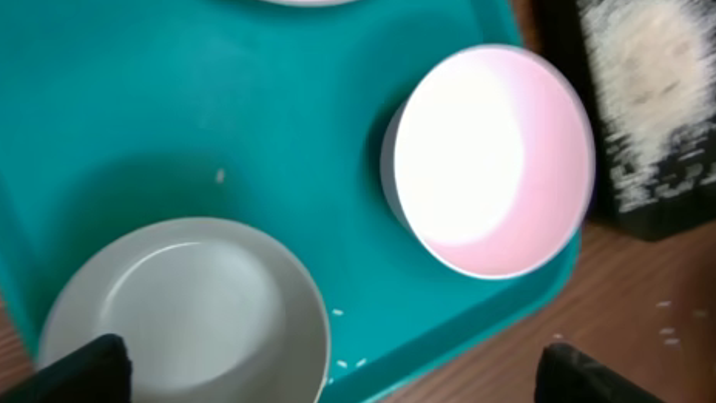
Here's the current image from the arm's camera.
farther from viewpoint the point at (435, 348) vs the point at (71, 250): The point at (435, 348)
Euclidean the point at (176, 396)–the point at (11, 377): 7.8 centimetres
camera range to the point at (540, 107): 28.1 centimetres
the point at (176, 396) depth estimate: 25.1 centimetres
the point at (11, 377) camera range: 23.4 centimetres
